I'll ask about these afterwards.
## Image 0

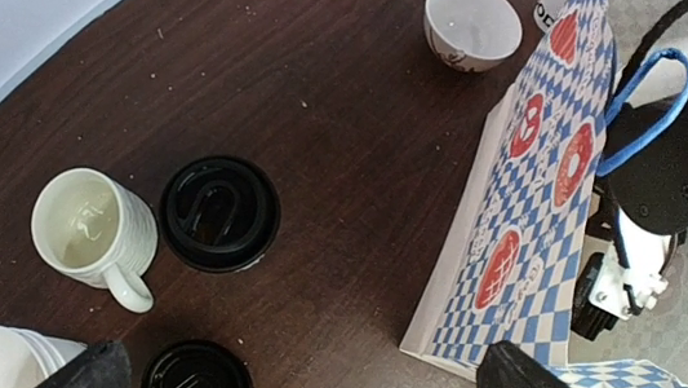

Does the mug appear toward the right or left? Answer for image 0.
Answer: left
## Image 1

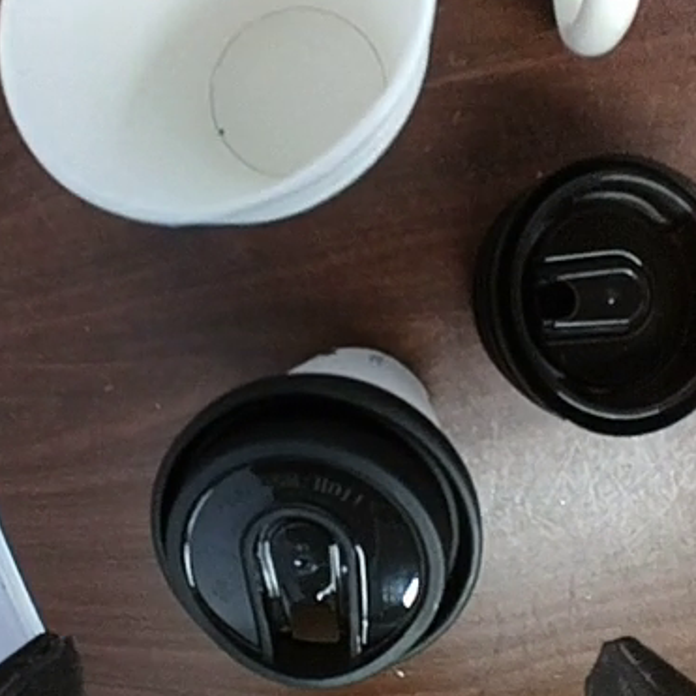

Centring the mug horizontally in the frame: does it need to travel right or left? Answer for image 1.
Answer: right
